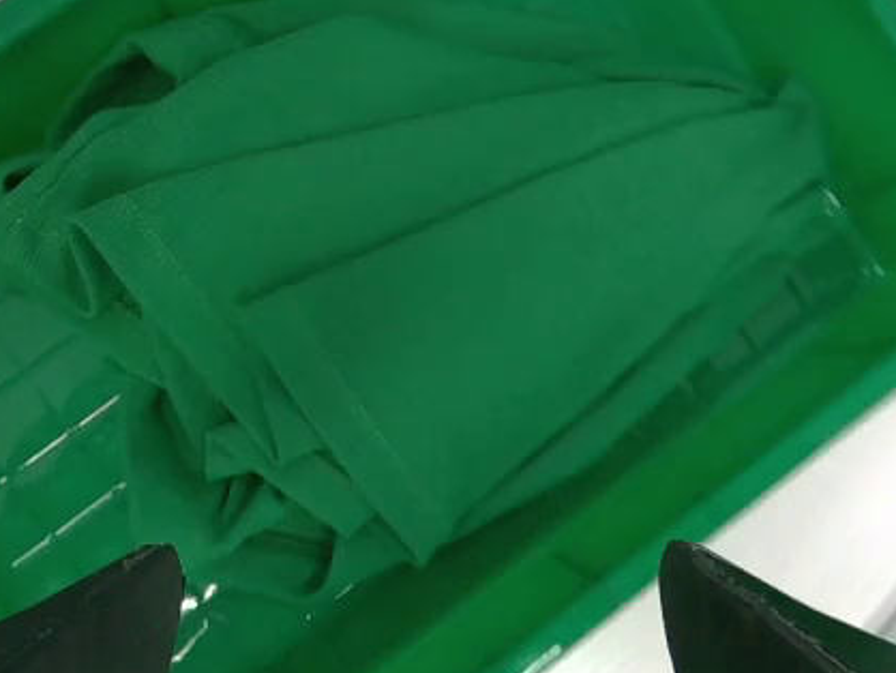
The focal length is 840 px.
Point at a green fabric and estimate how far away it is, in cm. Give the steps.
Location: (397, 247)
Edges: (268, 1), (572, 475)
Apparent size = √((572 - 268)² + (475 - 1)²) = 563 px
True size ≈ 18.5 cm
Distance = focal length × true size / apparent size = 840 × 18.5 / 563 = 27.6 cm
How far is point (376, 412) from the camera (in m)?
0.269
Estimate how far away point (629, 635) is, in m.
0.316
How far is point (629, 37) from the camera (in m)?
0.305
